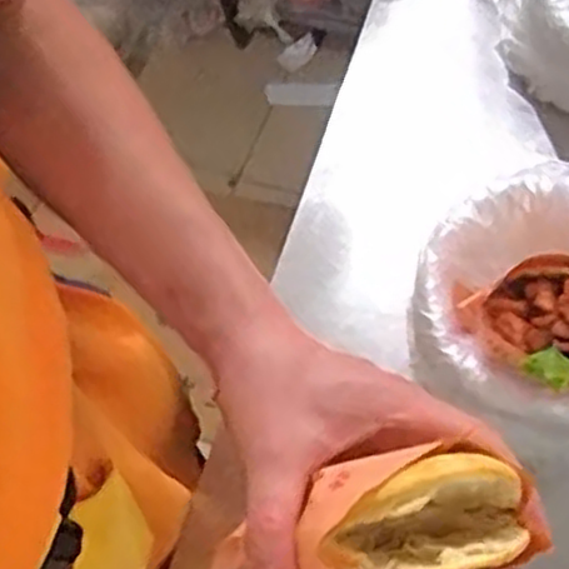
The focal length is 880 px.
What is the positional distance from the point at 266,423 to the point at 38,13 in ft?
0.77

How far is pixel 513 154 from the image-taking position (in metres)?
0.77

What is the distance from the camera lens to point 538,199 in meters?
0.60

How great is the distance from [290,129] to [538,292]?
4.293 feet

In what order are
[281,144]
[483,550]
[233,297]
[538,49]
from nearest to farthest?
[483,550] → [233,297] → [538,49] → [281,144]

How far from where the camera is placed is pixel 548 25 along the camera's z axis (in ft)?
2.31

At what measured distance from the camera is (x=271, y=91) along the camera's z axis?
1.79 meters

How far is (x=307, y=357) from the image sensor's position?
41.3cm

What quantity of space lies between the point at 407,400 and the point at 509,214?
255mm

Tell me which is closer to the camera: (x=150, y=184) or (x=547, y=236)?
(x=150, y=184)

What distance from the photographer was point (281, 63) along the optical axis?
1.79 m

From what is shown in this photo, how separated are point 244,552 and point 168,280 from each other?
0.13 meters

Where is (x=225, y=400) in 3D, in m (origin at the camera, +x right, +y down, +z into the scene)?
(-0.026, 0.052, 0.407)

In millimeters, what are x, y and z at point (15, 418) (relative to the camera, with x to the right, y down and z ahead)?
(-97, 48, 334)

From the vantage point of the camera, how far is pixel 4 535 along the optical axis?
13.32 inches

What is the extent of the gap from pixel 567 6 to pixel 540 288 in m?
0.27

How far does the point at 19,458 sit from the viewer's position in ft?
1.12

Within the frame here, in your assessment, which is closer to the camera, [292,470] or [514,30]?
[292,470]

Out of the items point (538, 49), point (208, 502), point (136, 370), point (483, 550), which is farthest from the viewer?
point (538, 49)

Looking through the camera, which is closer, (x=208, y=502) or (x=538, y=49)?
(x=208, y=502)

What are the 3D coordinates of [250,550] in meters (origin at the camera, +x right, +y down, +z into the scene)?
(-0.013, 0.111, 0.383)

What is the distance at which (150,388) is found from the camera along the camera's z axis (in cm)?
60.1

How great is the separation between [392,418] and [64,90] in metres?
0.23
